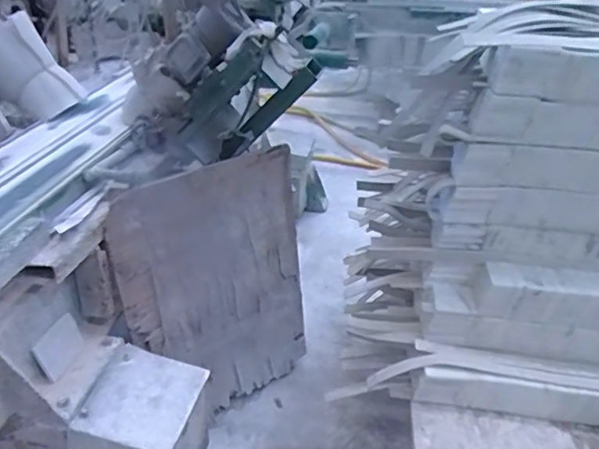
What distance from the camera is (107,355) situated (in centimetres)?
135.2

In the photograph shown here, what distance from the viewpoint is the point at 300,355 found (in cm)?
186.2

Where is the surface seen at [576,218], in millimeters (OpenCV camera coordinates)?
(667, -14, 1332)

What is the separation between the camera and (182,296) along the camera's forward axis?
1.508 m

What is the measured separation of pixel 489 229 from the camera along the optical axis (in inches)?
53.83

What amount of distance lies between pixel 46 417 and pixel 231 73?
2.878 feet

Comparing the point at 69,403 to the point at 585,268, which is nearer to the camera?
the point at 69,403

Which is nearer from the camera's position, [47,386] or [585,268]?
[47,386]

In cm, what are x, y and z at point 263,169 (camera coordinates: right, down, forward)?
(-10.1, -15.4, 154.4)

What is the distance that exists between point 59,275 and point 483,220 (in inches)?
38.78

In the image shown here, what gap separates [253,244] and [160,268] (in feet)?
0.941

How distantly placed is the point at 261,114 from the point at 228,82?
179 millimetres

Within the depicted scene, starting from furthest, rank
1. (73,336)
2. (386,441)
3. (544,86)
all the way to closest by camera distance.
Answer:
(386,441), (73,336), (544,86)

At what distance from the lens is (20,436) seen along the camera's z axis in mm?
1201

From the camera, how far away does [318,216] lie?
2.789m

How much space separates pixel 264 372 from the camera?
5.687 ft

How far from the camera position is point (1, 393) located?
3.748ft

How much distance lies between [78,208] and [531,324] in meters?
1.141

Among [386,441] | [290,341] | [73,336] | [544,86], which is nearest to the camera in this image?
[544,86]

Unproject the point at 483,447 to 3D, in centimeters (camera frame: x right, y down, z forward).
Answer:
(43.6, 52.7, 130.9)

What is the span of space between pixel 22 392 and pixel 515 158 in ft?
3.877

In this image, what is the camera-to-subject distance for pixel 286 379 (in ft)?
5.944

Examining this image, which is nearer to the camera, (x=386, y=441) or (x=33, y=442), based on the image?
(x=33, y=442)
